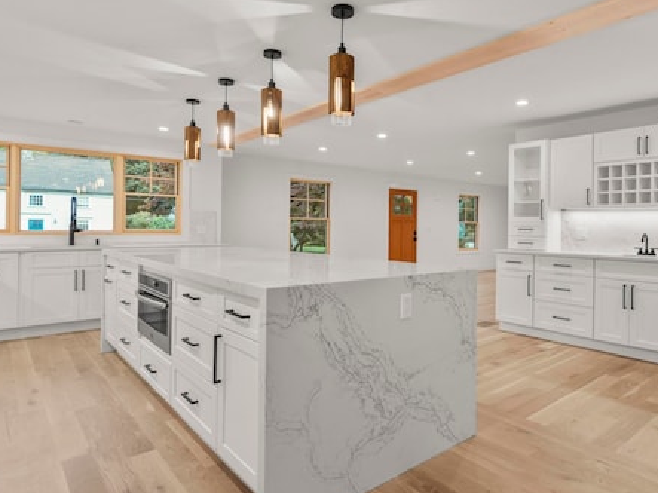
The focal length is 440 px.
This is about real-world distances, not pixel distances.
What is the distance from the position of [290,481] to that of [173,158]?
5393mm

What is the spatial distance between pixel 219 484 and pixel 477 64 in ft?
9.81

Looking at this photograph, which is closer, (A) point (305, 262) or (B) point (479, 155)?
(A) point (305, 262)

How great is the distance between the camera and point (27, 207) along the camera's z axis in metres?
5.53

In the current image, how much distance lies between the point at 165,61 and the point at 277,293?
252 cm

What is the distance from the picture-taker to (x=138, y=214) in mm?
6230

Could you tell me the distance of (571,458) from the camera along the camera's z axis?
2.15m

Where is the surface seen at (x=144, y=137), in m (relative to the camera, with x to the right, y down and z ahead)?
(-2.39, -1.45, 6.12)

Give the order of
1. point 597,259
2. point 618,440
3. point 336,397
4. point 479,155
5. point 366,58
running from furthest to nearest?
point 479,155, point 597,259, point 366,58, point 618,440, point 336,397

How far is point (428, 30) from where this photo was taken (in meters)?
2.60

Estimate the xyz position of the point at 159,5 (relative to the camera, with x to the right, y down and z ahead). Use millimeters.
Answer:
(-915, -1334, 2512)

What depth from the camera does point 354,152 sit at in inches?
283

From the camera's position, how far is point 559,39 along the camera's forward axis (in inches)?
98.8

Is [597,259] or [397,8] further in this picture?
[597,259]

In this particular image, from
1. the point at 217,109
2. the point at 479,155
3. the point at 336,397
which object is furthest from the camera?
the point at 479,155

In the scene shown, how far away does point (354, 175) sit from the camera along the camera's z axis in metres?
9.06

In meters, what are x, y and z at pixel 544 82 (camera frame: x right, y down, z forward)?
(1.77, -1.35, 3.36)

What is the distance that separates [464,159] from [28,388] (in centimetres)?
656

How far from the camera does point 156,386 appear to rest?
2.88 m

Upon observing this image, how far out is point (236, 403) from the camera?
6.42ft

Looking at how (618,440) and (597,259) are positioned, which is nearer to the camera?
(618,440)

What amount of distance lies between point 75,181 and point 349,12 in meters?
4.66

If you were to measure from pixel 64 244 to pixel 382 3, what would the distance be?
16.2ft
